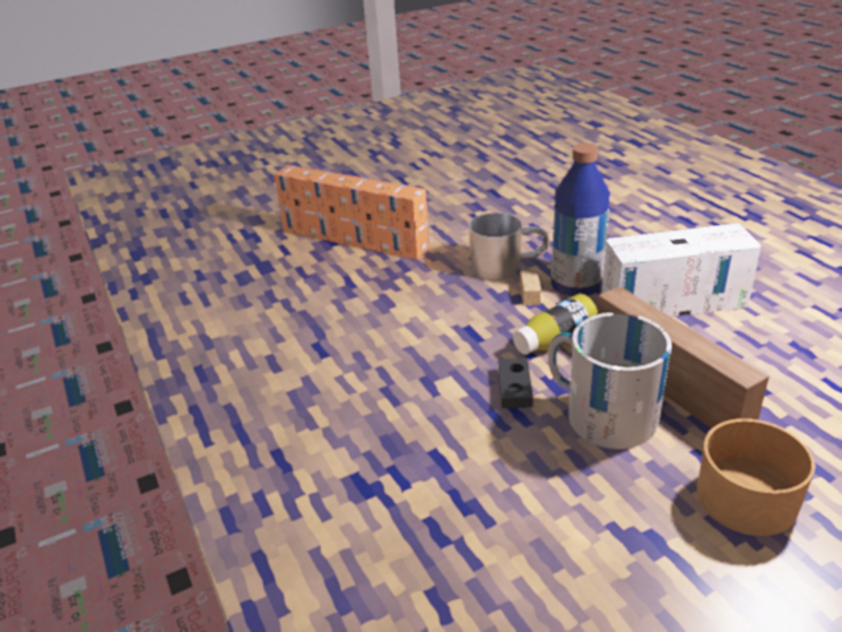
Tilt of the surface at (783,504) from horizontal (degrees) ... 89 deg
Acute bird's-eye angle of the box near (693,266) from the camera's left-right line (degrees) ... 8 deg
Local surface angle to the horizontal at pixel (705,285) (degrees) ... 90 deg
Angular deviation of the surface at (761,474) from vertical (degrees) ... 90 deg
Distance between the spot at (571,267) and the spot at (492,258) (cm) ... 10.9 cm
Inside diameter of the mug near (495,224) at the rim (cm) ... 7.0 cm
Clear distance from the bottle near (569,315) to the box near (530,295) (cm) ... 4.7 cm
